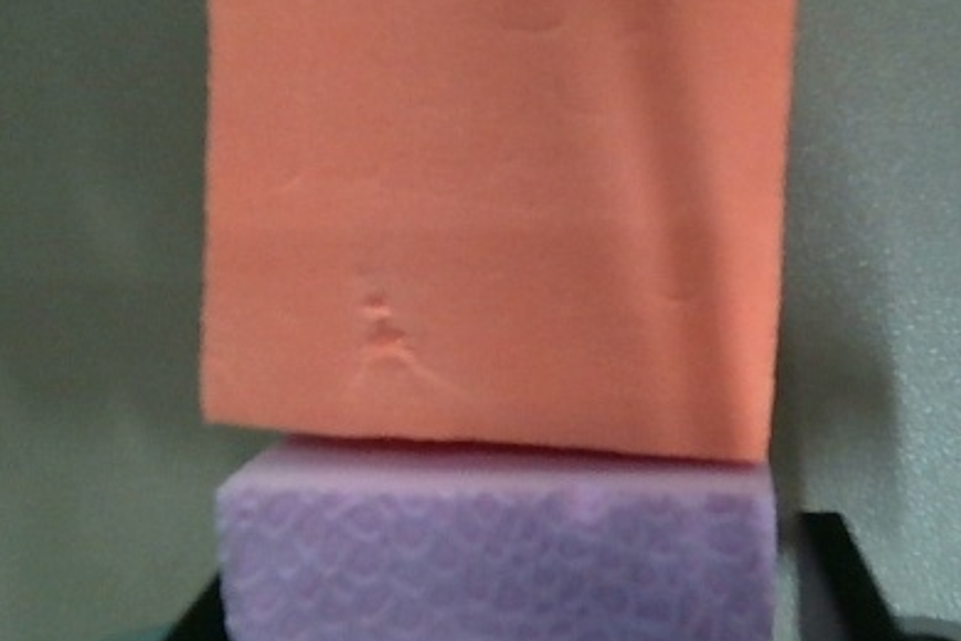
| the pink block at <501, 607> observed depth | 10 centimetres |
| fingertip-to-orange block at <501, 163> displacement | 0 centimetres to the left, 7 centimetres up, 6 centimetres back |
